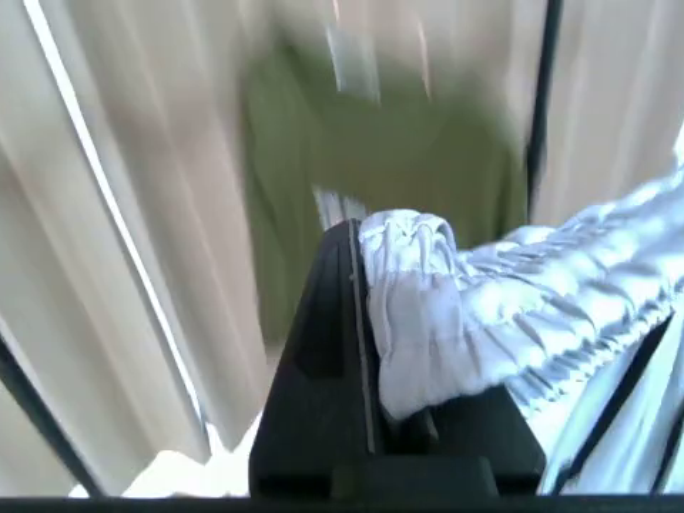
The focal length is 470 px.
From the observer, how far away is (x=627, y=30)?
0.91 metres

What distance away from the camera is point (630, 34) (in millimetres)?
922

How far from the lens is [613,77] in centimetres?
96.2

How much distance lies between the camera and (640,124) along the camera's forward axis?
1.07 metres

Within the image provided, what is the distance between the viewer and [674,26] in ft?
3.12

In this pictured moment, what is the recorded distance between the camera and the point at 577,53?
0.89m

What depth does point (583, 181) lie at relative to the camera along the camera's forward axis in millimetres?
1095

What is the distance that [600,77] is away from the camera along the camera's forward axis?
3.110 ft
